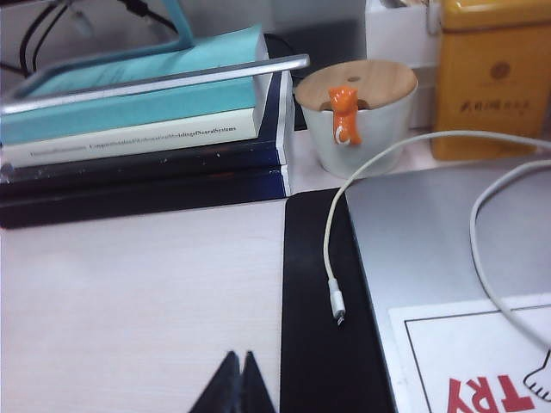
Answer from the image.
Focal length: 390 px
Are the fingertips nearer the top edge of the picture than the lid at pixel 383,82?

no

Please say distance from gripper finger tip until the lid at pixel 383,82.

29.9 centimeters

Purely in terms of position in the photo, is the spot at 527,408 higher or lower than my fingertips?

lower

